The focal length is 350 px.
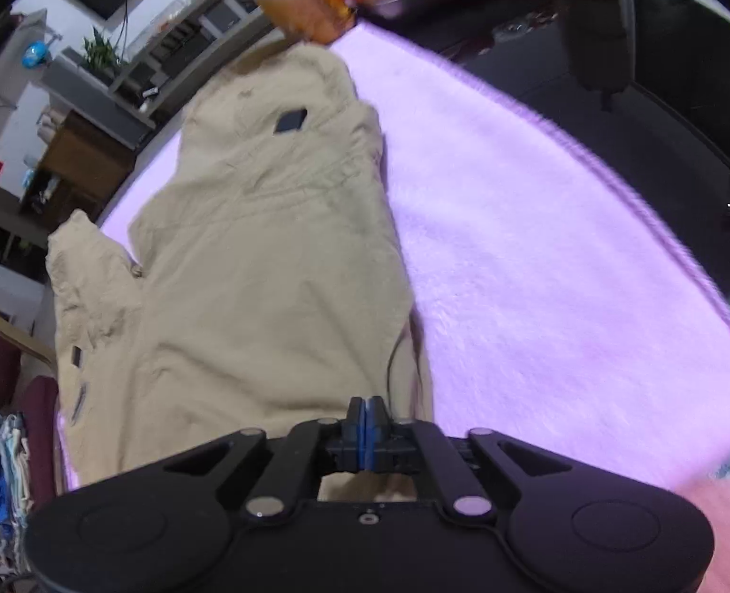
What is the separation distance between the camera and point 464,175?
0.723 ft

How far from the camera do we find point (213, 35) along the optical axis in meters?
1.533

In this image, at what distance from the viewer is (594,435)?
0.131m

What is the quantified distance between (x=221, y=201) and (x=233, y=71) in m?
0.261

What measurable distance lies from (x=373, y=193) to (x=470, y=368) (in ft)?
0.370

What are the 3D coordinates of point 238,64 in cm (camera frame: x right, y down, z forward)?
(-17.5, -32.4, 39.3)

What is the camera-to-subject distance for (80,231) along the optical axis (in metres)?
0.404

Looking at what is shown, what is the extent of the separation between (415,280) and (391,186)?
0.260 feet

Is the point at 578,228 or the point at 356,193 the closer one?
the point at 578,228

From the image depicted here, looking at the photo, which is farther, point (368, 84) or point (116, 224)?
point (116, 224)

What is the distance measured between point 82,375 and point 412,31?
1.946 ft

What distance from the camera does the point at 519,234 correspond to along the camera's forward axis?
18.7 cm

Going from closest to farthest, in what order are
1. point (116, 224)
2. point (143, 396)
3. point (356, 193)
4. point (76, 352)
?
point (356, 193), point (143, 396), point (76, 352), point (116, 224)

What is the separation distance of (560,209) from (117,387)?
1.350 feet

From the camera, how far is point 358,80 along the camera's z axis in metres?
0.321

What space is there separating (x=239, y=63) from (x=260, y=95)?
4.57 inches

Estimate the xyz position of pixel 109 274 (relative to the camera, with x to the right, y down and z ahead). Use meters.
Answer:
(-0.302, -0.032, 0.341)

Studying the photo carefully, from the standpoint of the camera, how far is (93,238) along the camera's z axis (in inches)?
15.22

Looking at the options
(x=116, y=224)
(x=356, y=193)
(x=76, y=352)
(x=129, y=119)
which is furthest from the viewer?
(x=129, y=119)

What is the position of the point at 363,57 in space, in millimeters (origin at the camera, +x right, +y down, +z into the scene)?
(-3, -276, 341)

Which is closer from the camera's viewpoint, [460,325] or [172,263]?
[460,325]

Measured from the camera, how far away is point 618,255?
15.4 cm

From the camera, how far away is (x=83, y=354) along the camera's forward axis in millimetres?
365
